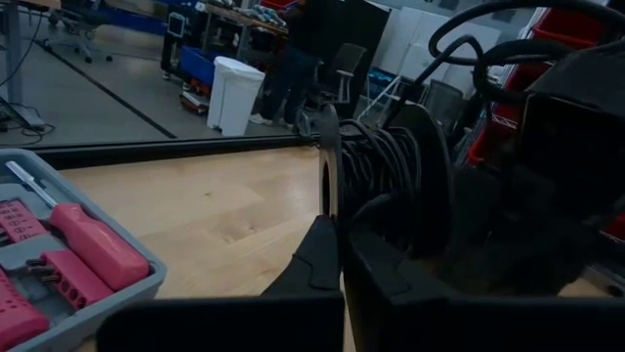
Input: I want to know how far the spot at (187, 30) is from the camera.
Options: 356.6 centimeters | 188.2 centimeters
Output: 356.6 centimeters
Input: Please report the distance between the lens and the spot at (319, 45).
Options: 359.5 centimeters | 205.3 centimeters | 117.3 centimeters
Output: 359.5 centimeters
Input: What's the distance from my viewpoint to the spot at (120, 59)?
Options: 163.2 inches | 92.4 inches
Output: 163.2 inches
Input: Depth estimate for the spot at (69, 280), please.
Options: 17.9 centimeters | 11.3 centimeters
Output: 17.9 centimeters
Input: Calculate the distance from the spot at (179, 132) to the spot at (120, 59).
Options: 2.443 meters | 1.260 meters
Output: 2.443 meters
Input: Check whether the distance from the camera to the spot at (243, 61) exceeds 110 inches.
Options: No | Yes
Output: Yes
